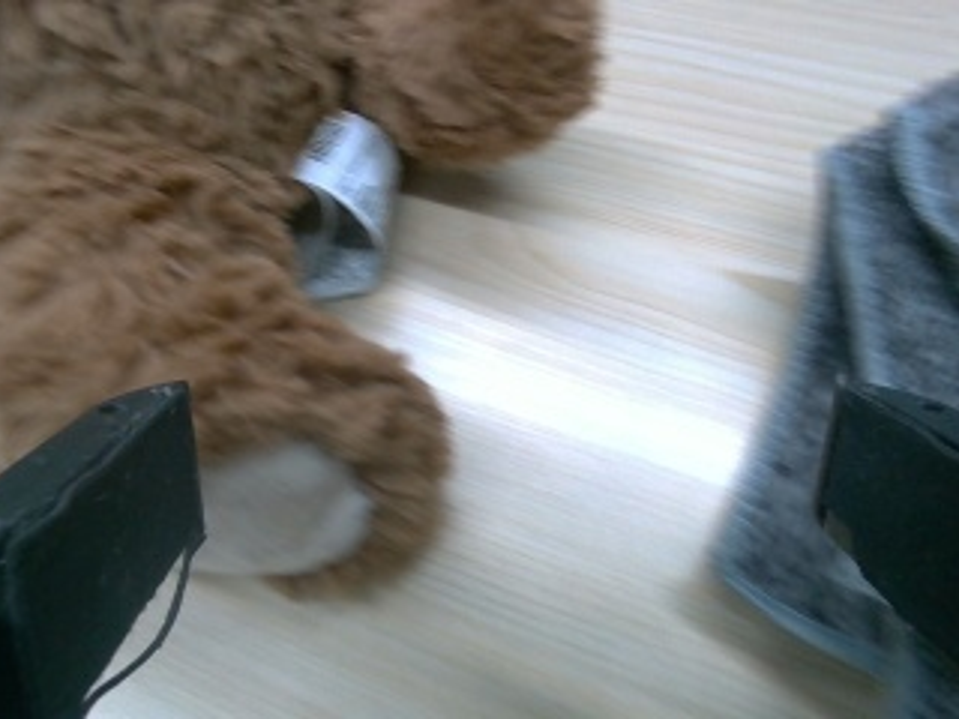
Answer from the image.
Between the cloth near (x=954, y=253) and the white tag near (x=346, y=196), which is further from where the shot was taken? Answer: It would be the white tag.
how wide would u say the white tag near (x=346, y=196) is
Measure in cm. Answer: Approximately 2.5 centimetres.
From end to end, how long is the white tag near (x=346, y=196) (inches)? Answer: About 2.2 inches, I think.
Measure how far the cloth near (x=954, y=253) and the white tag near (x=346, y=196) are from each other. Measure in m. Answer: Straight line: 0.144 metres.
